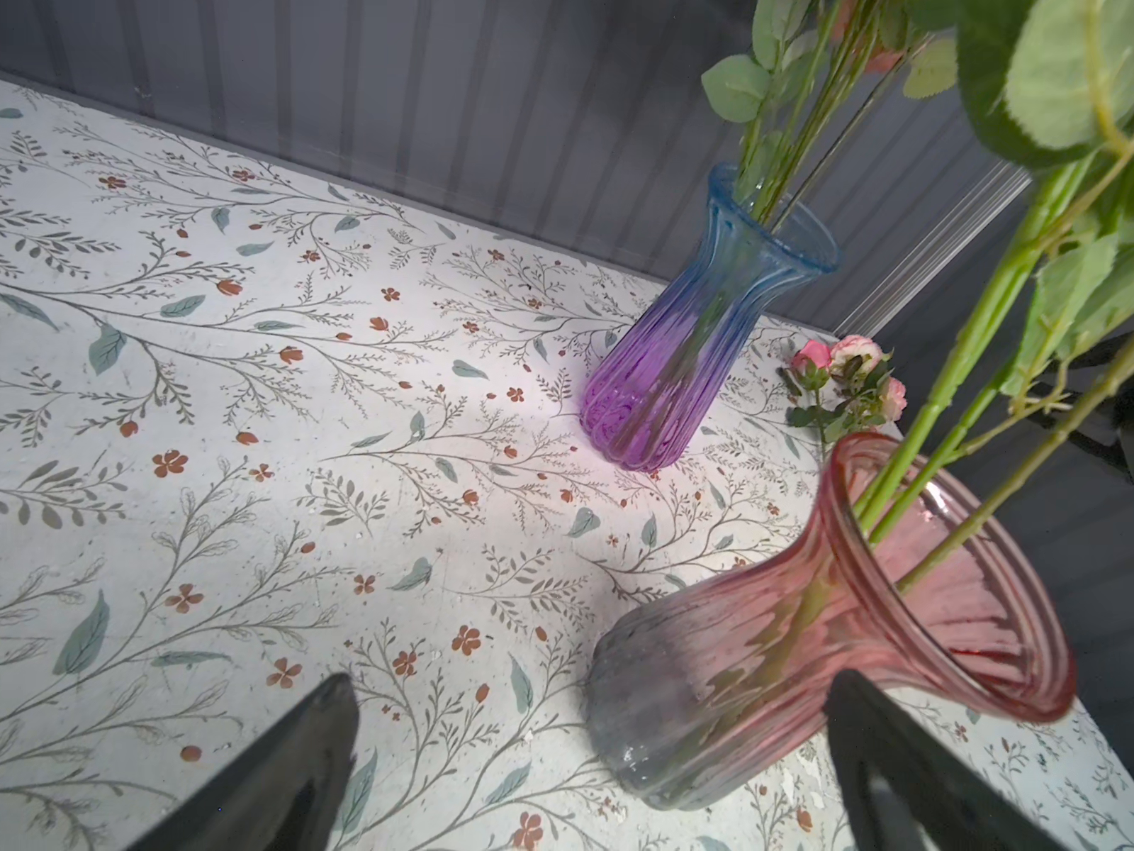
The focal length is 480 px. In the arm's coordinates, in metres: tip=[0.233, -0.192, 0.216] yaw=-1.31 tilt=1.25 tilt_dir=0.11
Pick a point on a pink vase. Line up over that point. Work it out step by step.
Pink vase: pixel (716, 666)
Spot straight below the gripper: (413, 825)
Offset right in the picture ≈ 0.102 m
Offset up in the picture ≈ 0.046 m
Picture right, in the arm's axes = (cos(yaw), sin(yaw)) = (cos(-1.31), sin(-1.31)) = (0.258, -0.966)
Picture up, in the arm's axes = (-sin(yaw), cos(yaw)) = (0.966, 0.258)
Move = offset right * picture right + offset up * picture up = 0.102 * (0.258, -0.966) + 0.046 * (0.966, 0.258) = (0.071, -0.087) m
Goal = tip + move = (0.233, -0.192) + (0.071, -0.087) = (0.304, -0.279) m
Length of the move = sqrt(0.071^2 + (-0.087)^2) = 0.112 m
Already lined up (within 0.02 m)? 0.112 >= 0.02, so no
